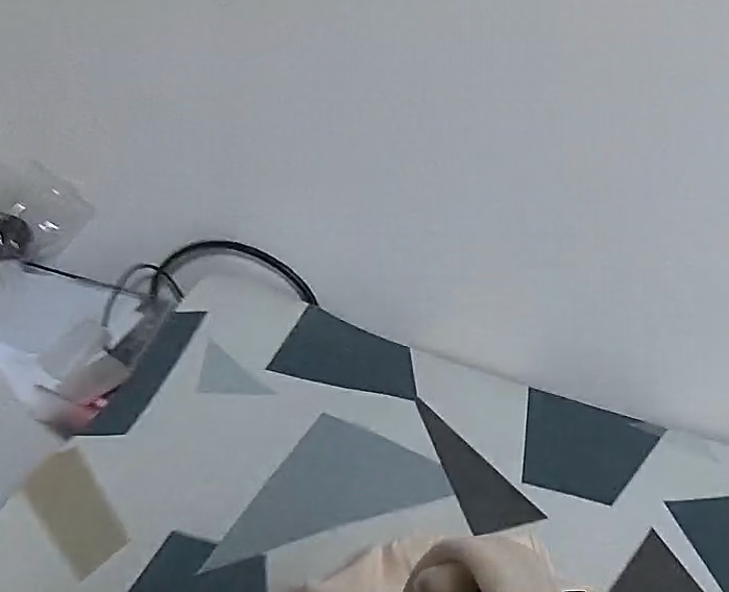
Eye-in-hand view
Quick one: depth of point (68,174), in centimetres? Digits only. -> 60.5
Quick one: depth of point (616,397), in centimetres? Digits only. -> 56.6
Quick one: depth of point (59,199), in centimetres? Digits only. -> 61.1
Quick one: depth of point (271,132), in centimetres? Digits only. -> 55.5
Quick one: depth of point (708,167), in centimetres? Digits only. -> 48.6
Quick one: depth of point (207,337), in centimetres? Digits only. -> 54.9
